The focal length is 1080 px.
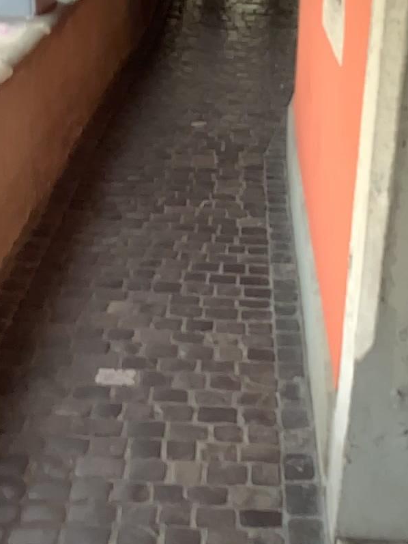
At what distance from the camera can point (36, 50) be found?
13.7ft

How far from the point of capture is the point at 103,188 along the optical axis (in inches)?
180

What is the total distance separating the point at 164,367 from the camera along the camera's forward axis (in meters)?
3.09

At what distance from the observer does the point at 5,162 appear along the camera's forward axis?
3.69 meters

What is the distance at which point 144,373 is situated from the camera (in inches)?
121

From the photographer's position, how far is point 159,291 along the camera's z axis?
3.60 meters

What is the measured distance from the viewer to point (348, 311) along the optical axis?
2434 mm

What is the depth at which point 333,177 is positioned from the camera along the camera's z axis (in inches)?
117
